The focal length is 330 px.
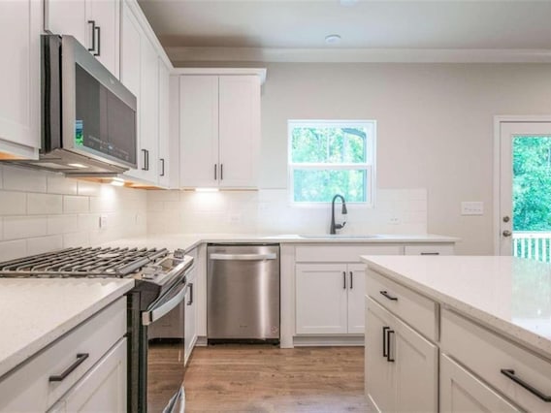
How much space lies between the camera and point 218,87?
2970 mm

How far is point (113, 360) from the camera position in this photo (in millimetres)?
1050

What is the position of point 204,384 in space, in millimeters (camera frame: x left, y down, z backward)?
(468, 1162, -2136)

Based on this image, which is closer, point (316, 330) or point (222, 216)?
point (316, 330)

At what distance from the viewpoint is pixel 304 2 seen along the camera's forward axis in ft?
8.22

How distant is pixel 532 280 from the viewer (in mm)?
1231

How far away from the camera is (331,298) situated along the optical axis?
109 inches

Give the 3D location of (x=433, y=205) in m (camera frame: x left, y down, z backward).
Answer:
(-1.62, -0.01, -3.45)

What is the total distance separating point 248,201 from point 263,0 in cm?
171

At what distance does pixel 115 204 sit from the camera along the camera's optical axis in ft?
8.23

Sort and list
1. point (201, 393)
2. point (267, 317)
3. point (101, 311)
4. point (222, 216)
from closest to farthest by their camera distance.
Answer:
1. point (101, 311)
2. point (201, 393)
3. point (267, 317)
4. point (222, 216)

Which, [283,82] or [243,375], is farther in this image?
[283,82]

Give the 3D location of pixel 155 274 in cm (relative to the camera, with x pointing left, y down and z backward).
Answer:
(47, 27, -128)

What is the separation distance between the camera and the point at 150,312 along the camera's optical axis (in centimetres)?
120

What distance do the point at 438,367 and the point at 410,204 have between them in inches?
99.2

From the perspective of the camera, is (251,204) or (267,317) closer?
(267,317)

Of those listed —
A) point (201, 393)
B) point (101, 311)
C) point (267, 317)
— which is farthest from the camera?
point (267, 317)

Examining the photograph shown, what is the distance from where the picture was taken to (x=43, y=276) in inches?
46.2

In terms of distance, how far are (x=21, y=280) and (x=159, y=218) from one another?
2.12 meters

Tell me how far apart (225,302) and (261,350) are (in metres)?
0.48

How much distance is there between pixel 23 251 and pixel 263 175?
217 cm

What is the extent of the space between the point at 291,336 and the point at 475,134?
109 inches

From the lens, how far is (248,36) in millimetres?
2998
